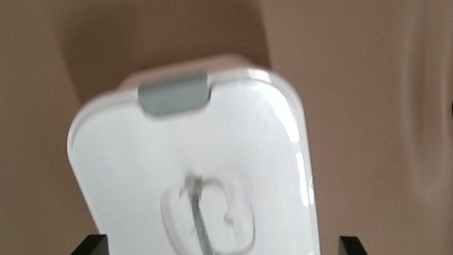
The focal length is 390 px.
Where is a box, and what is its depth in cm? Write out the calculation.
Location: (154, 157)
Edge pixels: (92, 214), (312, 181)
Apparent size = sqrt((312 - 92)**2 + (214 - 181)**2) = 222 px
Real size ~ 23.3 cm
Depth = focal length * real size / apparent size = 390 * 23.3 / 222 = 40.9 cm
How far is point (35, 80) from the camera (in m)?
0.49
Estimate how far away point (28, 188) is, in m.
0.55
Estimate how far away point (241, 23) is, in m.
0.49
